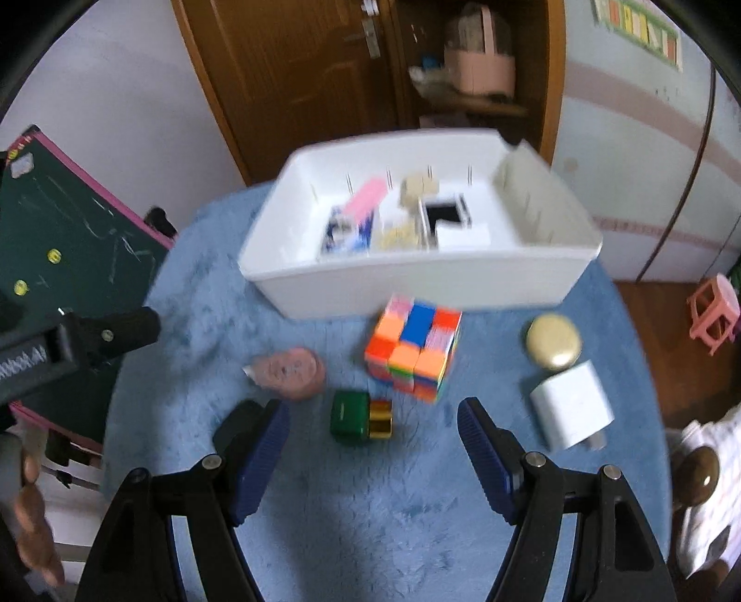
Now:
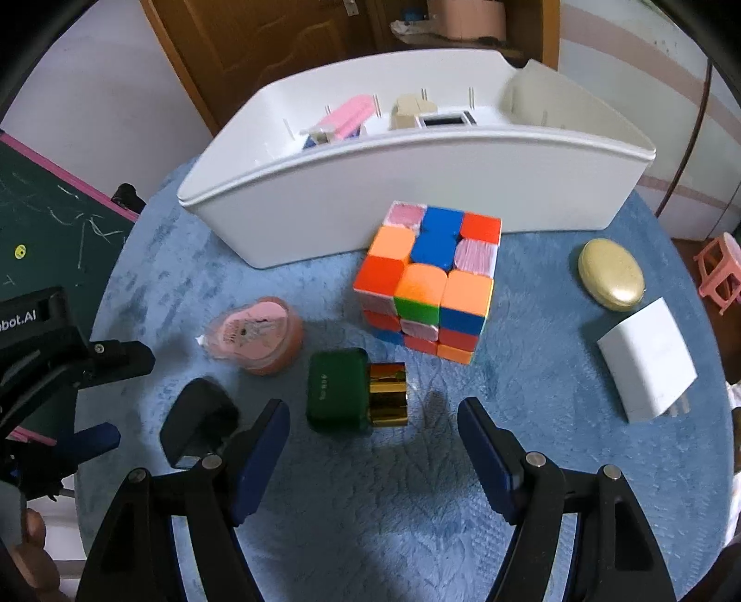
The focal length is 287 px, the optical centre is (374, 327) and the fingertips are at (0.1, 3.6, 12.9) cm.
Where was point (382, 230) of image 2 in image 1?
[384, 319]
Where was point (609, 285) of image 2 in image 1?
[547, 352]
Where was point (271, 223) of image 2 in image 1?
[308, 297]
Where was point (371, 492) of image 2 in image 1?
[365, 482]
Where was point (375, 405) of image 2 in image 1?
[372, 425]
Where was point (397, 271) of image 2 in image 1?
[391, 344]
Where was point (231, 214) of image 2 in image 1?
[280, 289]
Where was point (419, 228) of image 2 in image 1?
[407, 317]
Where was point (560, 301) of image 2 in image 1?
[508, 362]
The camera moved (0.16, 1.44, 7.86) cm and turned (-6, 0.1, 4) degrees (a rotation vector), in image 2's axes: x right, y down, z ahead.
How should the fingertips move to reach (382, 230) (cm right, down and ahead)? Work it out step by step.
Match in image 1: (384, 319)
Lens distortion: too large to triangulate
Depth ≈ 12.0 cm
Right of the camera = (x − centre x) × depth / focal length = (382 − 374) × 12.0 / 287 = 0.3 cm
Down from the camera = (y − centre y) × depth / focal length = (230 − 327) × 12.0 / 287 = -4.1 cm
From the fingertips = (right, down, depth) − fingertips = (0.3, -4.1, 12.0) − (0.1, 3.6, 12.9) = (0.2, -7.7, -0.9) cm
Would the fingertips close on that exact spot? no
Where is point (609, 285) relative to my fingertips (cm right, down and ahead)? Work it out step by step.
Match in image 1: (547, 352)
Lens distortion: too large to triangulate
Depth ≈ 12.6 cm
Right of the camera ≈ 13.9 cm
Down from the camera ≈ -2.5 cm
From the fingertips = (right, down, depth) − fingertips = (13.9, -2.5, 12.6) − (0.1, 3.6, 12.9) = (13.8, -6.1, -0.3) cm
Would the fingertips close on that exact spot? no
